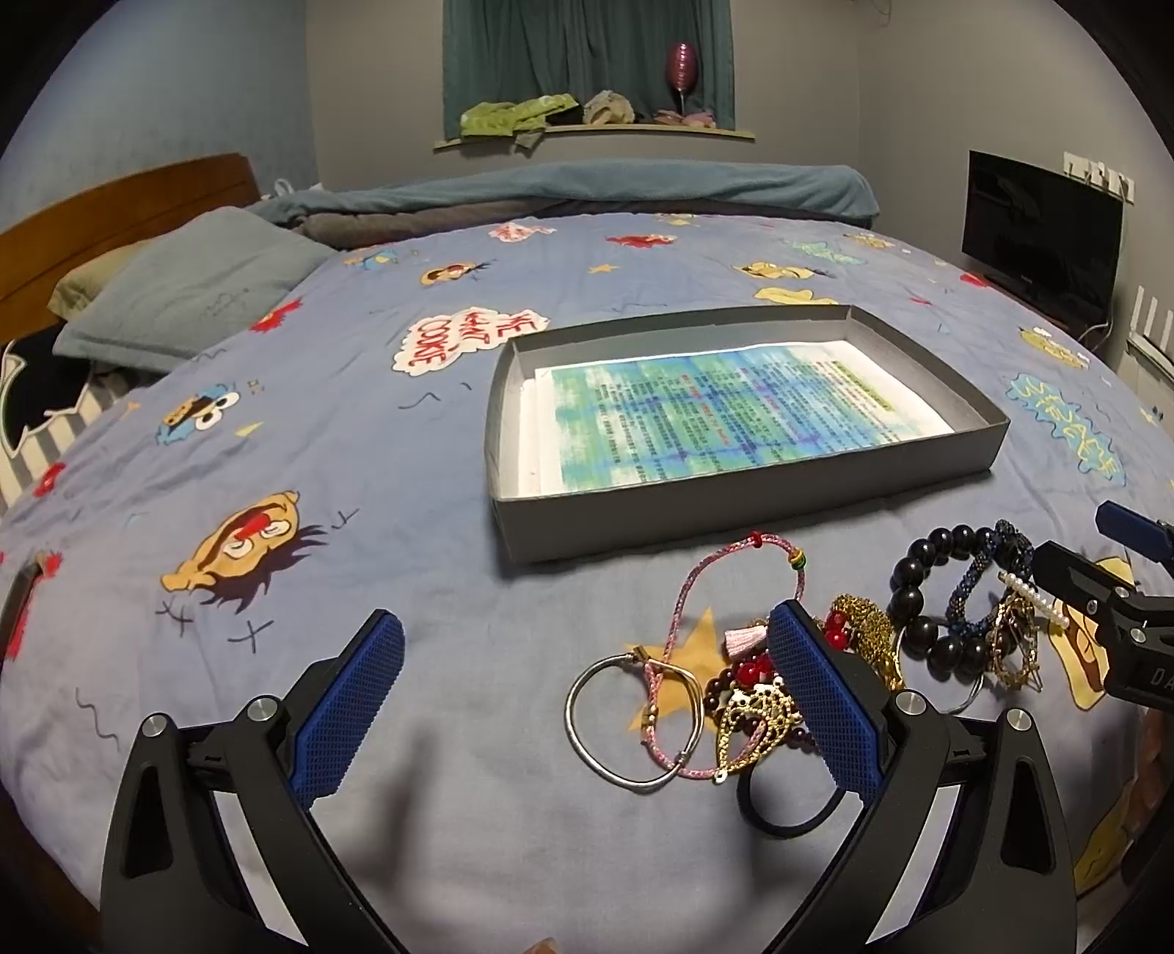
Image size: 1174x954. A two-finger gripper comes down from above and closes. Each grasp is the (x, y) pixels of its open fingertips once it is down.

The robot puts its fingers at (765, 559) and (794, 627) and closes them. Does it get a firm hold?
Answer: Yes

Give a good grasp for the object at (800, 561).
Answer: [[723, 566], [745, 624]]

